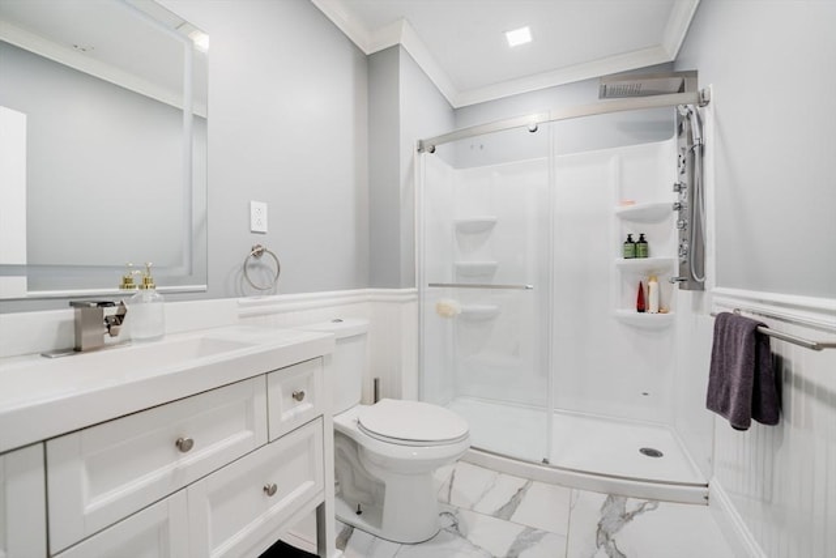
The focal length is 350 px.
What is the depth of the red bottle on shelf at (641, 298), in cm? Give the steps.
Endpoints: (641, 280), (641, 312)
Real span ≈ 21.3 cm
Apparent span = 312 - 280 = 32 px
Distance = focal length × real span / apparent span = 350 × 21.3 / 32 = 233.0 cm
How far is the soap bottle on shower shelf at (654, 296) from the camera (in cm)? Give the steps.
Endpoints: (653, 275), (653, 313)
Real span ≈ 24.8 cm
Apparent span = 313 - 275 = 38 px
Distance = focal length × real span / apparent span = 350 × 24.8 / 38 = 228.4 cm
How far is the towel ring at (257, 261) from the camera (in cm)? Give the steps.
Endpoints: (260, 243), (260, 292)
Real span ≈ 19.8 cm
Apparent span = 292 - 243 = 49 px
Distance = focal length × real span / apparent span = 350 × 19.8 / 49 = 141.4 cm
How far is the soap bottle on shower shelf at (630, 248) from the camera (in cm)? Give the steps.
Endpoints: (628, 233), (629, 259)
Real span ≈ 16.6 cm
Apparent span = √((629 - 628)² + (259 - 233)²) = 26 px
Distance = focal length × real span / apparent span = 350 × 16.6 / 26 = 223.5 cm
